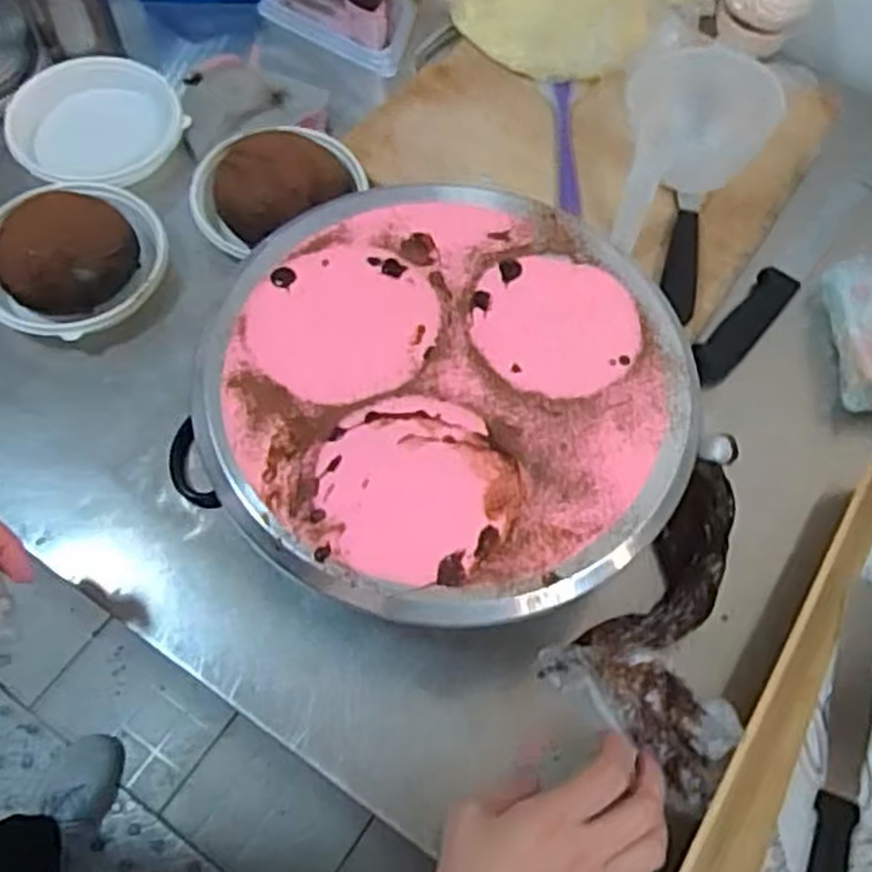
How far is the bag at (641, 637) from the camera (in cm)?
54.9
